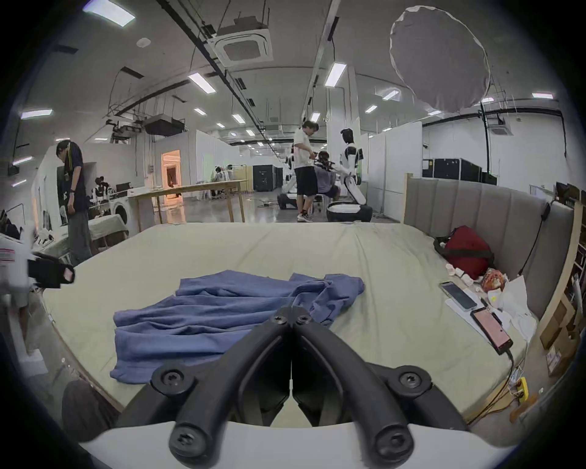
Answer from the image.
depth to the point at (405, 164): 7.7 ft.
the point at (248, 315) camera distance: 1.0 ft.
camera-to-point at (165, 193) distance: 5.8 ft.
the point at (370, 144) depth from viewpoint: 11.1 ft.
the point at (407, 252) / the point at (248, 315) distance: 2.2 ft.
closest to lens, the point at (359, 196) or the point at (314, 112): The point at (359, 196).
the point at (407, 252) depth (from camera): 2.1 ft.
